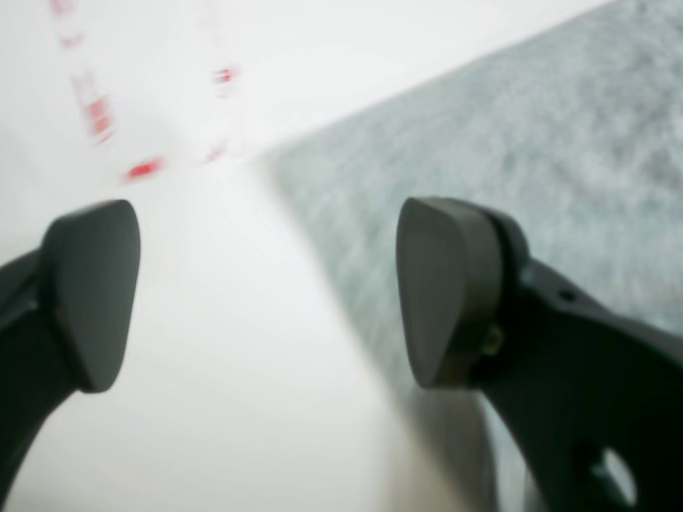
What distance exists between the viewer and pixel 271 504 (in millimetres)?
244

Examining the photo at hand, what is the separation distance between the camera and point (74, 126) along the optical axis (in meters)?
0.24

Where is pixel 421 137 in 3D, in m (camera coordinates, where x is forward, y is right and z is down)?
(0.218, 0.036, -0.056)

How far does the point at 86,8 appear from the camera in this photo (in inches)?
9.29

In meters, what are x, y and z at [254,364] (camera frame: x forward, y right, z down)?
(0.240, -0.048, 0.059)

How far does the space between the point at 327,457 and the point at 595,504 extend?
0.616ft

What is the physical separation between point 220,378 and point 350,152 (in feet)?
0.46

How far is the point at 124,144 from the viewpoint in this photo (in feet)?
0.79

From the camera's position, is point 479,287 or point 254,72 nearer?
point 479,287

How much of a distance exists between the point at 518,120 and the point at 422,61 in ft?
0.17

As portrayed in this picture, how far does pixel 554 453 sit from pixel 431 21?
0.642 ft

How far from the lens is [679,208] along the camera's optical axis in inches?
8.22

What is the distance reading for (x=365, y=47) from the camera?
0.22m

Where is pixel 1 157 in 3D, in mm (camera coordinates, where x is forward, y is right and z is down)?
(251, -211, -61)

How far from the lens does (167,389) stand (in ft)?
0.81

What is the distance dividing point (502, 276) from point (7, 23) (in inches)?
12.42

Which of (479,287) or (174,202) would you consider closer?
(479,287)

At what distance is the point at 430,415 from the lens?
23.0cm

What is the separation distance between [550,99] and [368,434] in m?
0.18

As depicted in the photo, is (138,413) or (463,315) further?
(138,413)

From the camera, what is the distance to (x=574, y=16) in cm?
20.6
